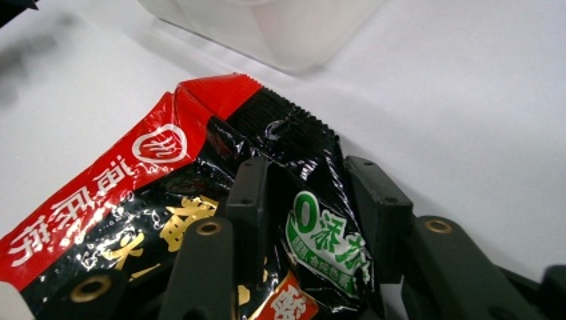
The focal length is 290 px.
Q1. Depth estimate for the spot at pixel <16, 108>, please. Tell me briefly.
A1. Close to 0.279 metres.

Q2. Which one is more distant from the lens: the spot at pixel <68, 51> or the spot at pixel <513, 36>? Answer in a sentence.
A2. The spot at pixel <68, 51> is further away.

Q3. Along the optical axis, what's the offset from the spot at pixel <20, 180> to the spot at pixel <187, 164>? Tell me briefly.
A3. Roughly -0.086 metres.

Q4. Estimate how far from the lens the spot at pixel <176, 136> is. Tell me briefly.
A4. Roughly 0.134 metres from the viewpoint.

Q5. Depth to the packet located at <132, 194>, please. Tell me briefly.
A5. Around 0.123 metres.

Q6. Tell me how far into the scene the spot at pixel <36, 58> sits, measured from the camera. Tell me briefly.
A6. Approximately 0.330 metres.

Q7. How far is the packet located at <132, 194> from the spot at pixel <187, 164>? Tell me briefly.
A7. Just about 0.026 metres.

